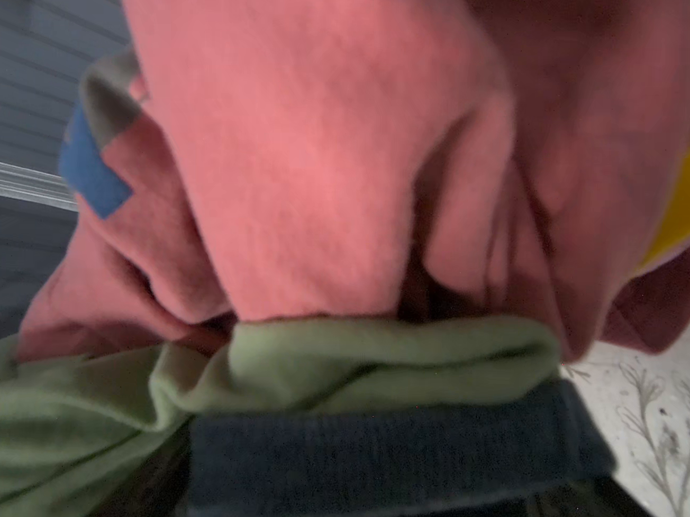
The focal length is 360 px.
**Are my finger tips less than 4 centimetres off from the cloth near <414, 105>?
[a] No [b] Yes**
a

